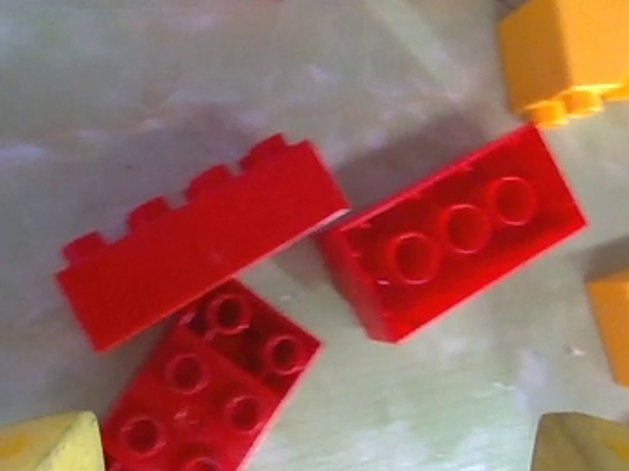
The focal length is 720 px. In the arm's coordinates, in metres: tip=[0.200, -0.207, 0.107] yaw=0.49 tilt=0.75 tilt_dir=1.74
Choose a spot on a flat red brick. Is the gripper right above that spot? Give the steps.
Flat red brick: at (189, 427)
Going straight down, the gripper lands at: (226, 367)
Error right in the picture ≈ -0.008 m
Error up in the picture ≈ -0.014 m
Picture right, in the arm's axes = (cos(yaw), sin(yaw)) = (cos(0.49), sin(0.49)) = (0.882, 0.471)
Picture up, in the arm's axes = (-sin(yaw), cos(yaw)) = (-0.471, 0.882)
Move = error right × picture right + error up × picture up = -0.008 × (0.882, 0.471) + (-0.014) × (-0.471, 0.882) = (0.000, -0.016) m
New position = tip + move = (0.200, -0.207) + (0.000, -0.016) = (0.200, -0.223) m
Length of the move = √(0.000² + (-0.016)²) = 0.016 m
Lined up (within 0.02 m)? 0.016 < 0.02, so yes
